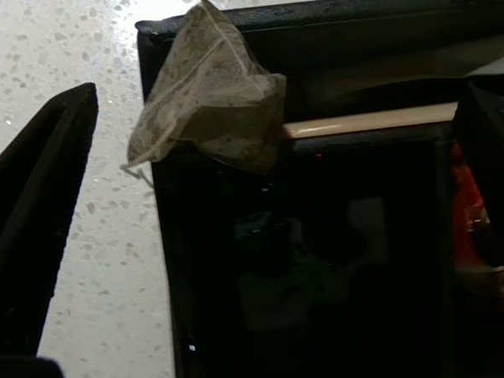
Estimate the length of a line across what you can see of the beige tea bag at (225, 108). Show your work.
Physical size ≈ 3.6 cm
Endpoints: (156, 79), (284, 133)
Apparent size = sqrt((284 - 156)^2 + (133 - 79)^2) = 139 px
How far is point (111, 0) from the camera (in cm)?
23.9
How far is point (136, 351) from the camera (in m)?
0.238
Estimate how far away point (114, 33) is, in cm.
23.8
